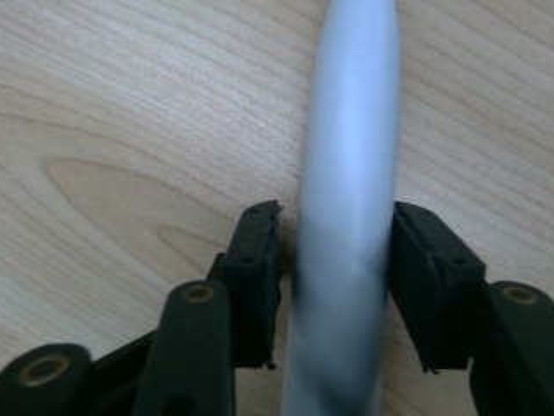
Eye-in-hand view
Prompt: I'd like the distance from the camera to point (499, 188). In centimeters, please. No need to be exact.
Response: 11

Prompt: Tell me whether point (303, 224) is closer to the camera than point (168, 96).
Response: Yes

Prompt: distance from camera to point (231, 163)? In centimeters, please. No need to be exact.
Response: 11

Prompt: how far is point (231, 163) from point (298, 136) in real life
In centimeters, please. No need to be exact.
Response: 2

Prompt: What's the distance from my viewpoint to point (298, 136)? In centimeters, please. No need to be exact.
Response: 11

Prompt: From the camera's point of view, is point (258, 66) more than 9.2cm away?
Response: Yes

